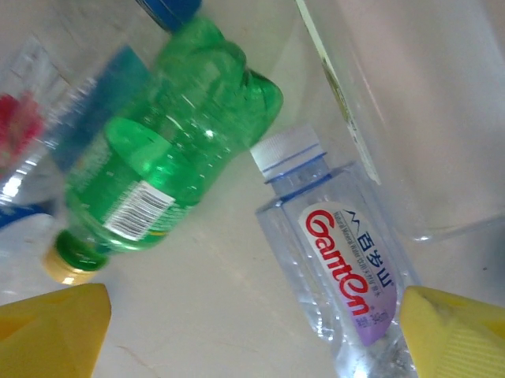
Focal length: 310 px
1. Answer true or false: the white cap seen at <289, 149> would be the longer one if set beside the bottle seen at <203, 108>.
False.
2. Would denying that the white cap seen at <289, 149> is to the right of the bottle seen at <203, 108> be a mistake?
Yes.
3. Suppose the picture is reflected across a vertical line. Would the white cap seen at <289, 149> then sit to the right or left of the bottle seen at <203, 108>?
Left.
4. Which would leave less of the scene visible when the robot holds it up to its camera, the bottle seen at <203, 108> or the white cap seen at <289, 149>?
The bottle.
